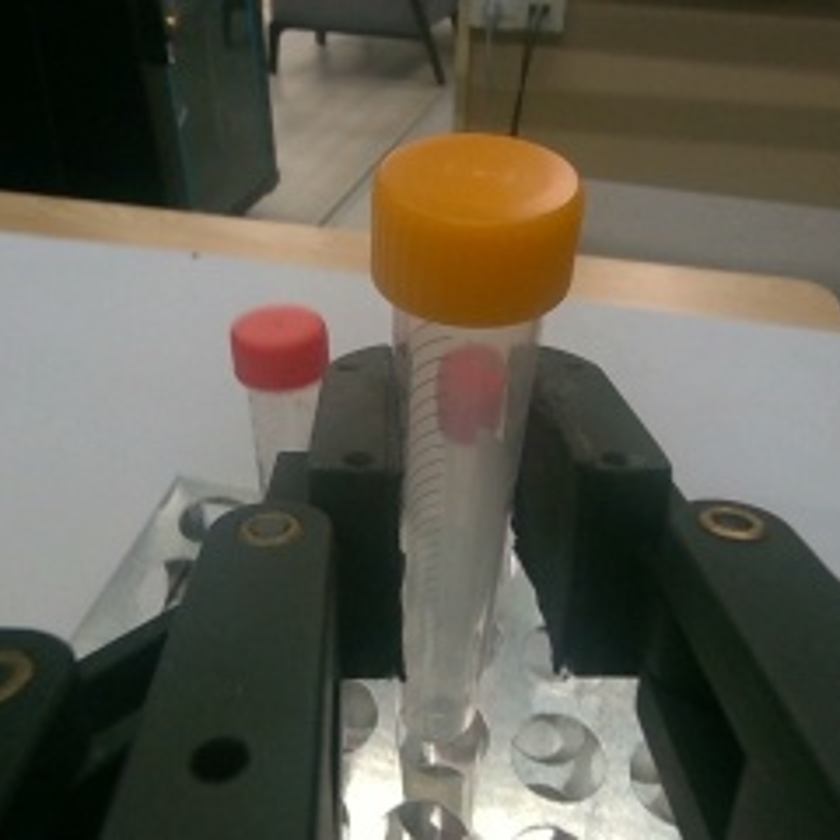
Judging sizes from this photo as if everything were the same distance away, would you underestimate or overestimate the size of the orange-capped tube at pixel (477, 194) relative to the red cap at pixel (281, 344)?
overestimate
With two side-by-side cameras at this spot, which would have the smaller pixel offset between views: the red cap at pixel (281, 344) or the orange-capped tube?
the red cap
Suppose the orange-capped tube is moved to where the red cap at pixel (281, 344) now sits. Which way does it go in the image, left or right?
left
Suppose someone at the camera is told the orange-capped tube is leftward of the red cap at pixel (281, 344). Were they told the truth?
no
